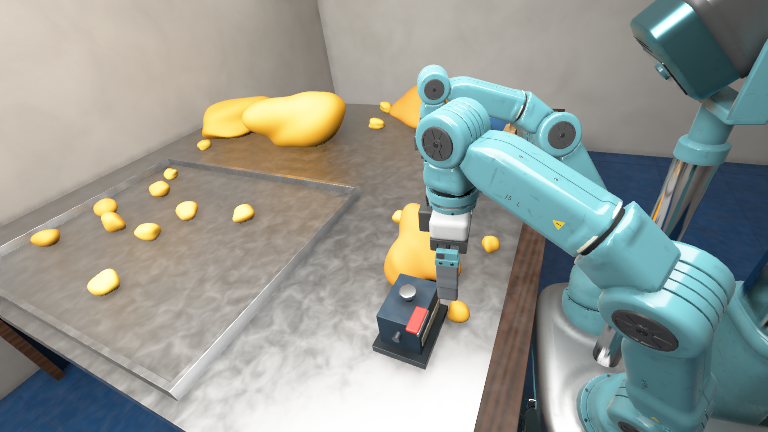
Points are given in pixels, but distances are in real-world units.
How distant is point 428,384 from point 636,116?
10.002 feet

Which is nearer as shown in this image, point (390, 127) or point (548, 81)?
point (390, 127)

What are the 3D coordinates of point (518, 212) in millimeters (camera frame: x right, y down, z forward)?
(146, -4, 376)

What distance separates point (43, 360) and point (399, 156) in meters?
2.065

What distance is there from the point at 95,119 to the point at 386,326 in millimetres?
2101

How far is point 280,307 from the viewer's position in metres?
1.049

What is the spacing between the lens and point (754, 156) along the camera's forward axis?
2.641 metres

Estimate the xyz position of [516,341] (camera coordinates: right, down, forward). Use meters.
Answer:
(0.326, 0.308, 0.849)

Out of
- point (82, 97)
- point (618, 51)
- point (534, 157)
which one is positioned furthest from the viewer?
point (618, 51)

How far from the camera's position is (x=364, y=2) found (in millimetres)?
3207

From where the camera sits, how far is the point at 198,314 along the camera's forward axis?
1053 mm

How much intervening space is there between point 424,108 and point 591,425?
0.707m

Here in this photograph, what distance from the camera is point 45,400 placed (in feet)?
5.671

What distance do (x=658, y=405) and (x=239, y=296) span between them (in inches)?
40.90

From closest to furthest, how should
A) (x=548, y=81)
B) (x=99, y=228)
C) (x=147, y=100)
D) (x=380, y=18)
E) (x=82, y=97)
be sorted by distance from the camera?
(x=99, y=228) → (x=82, y=97) → (x=147, y=100) → (x=548, y=81) → (x=380, y=18)

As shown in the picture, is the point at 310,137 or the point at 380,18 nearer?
the point at 310,137

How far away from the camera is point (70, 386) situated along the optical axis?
177.7cm

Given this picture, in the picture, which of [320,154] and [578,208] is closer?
[578,208]

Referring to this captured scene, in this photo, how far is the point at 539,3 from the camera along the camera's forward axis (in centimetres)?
266.1

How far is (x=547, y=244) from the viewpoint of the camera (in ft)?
7.279

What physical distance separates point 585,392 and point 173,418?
3.001 ft

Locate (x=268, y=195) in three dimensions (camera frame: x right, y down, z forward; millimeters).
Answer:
(-531, -94, 1589)

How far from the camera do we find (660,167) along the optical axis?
2.781 meters
